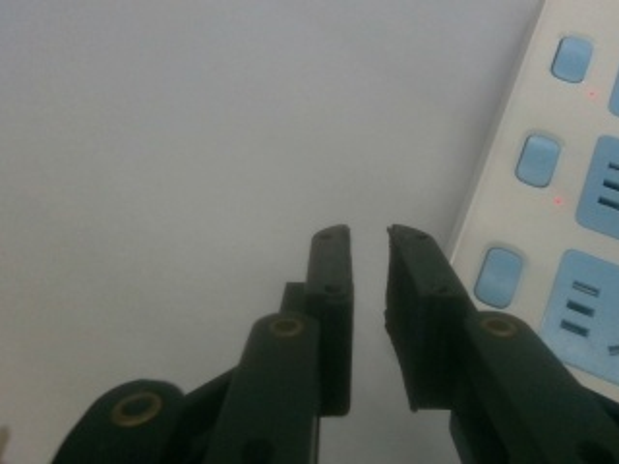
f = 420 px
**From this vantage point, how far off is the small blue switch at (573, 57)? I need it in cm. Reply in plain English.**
The depth of the small blue switch at (573, 57) is 14.8cm.

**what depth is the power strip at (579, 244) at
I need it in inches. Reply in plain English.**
From the viewpoint of this photo, the power strip at (579, 244) is 5.1in away.

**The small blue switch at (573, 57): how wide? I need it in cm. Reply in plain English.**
A gripper closing on the small blue switch at (573, 57) needs an opening of about 1.2cm.

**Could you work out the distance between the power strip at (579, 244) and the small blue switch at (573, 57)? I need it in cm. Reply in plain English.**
The small blue switch at (573, 57) lies at a distance from the power strip at (579, 244) of about 6.9cm.

